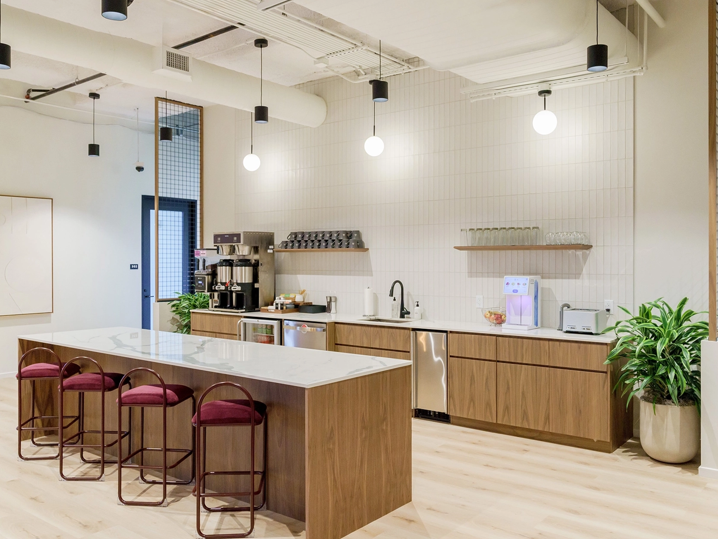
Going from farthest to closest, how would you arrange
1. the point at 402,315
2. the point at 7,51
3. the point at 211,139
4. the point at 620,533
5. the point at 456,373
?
the point at 211,139
the point at 402,315
the point at 456,373
the point at 7,51
the point at 620,533

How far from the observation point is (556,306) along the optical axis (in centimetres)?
522

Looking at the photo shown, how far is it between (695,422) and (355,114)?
14.7 ft

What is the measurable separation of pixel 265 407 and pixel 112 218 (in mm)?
6253

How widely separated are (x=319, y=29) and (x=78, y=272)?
5.23 m

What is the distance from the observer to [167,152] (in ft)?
26.2

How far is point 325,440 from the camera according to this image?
3.01 meters

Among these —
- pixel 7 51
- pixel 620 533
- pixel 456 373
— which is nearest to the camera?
pixel 620 533

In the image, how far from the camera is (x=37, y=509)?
11.5 ft

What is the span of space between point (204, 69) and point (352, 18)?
8.51 feet

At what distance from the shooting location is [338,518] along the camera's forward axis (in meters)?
3.12

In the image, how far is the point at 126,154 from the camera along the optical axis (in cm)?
884

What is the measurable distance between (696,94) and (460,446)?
331 centimetres

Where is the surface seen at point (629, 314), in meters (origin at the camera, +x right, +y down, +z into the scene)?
(2.18, 0.37, 4.76)

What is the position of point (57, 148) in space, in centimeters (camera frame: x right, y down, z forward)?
(-400, -161, 803)

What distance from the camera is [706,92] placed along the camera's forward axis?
15.0 feet

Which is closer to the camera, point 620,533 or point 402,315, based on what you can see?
point 620,533

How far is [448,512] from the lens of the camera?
345cm

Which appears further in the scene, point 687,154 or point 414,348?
point 414,348

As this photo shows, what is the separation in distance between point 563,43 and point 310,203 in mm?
3693

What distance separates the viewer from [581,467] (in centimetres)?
421

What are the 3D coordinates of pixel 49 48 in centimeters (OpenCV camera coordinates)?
(-246, -176, 482)

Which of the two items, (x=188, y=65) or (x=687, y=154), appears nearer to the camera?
(x=687, y=154)
